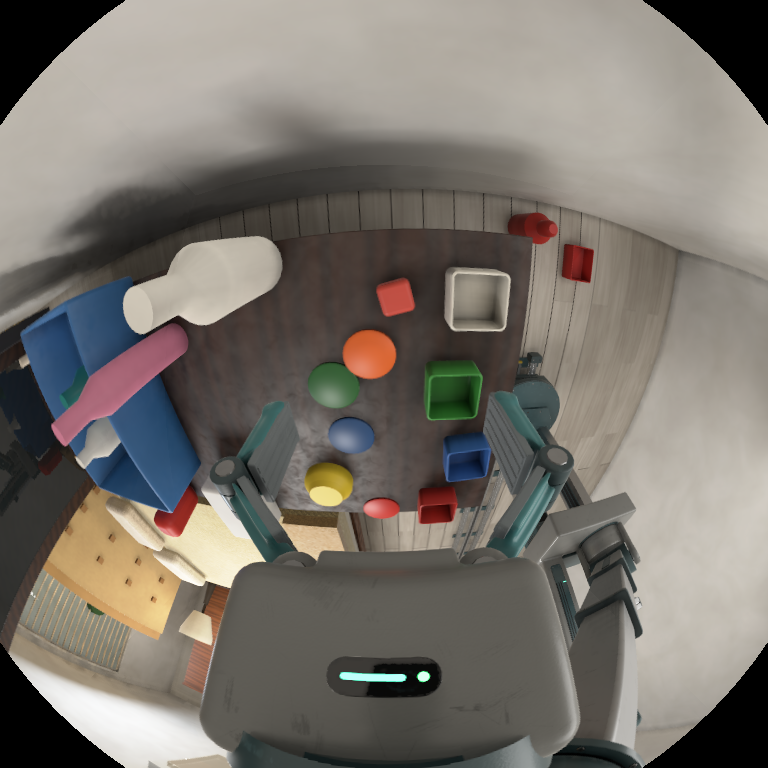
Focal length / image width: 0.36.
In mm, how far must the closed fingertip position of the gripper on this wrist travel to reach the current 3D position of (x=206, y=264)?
251

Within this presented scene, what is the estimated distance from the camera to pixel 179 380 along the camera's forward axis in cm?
50.5

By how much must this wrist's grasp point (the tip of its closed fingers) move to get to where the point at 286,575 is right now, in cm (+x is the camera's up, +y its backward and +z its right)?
(-2.4, 8.9, -2.3)

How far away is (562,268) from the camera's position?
3.728 feet

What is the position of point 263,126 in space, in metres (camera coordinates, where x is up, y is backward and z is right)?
(0.420, -0.285, -0.196)

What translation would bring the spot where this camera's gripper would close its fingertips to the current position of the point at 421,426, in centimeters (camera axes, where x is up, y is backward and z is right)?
(-6.9, -41.6, 7.2)

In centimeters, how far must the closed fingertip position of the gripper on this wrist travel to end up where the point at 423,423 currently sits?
42.4

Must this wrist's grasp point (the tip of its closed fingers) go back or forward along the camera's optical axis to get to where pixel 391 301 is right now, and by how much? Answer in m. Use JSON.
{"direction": "forward", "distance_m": 0.263}

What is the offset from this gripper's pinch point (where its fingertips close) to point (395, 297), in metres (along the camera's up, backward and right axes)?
(0.143, -0.260, 0.014)

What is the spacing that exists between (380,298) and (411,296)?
0.151ft

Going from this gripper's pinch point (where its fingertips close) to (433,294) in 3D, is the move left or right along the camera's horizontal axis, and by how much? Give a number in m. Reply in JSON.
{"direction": "right", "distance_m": 0.075}

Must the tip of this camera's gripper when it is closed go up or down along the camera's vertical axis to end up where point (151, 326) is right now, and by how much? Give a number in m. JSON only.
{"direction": "up", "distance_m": 0.066}

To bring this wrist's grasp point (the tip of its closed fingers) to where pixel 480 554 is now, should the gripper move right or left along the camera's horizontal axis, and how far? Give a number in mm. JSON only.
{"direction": "right", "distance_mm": 22}

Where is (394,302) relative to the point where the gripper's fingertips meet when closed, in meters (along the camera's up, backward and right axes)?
(0.136, -0.264, 0.013)

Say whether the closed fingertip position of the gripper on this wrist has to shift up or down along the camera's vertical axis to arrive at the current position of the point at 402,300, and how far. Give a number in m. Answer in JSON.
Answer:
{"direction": "up", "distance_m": 0.139}

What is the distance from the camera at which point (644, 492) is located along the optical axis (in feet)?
4.565

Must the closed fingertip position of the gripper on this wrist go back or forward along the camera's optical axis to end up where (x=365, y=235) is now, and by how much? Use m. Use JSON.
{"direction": "forward", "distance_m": 0.241}

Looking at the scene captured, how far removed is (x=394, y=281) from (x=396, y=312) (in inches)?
1.85

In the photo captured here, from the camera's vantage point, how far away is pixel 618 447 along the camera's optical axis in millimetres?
1788
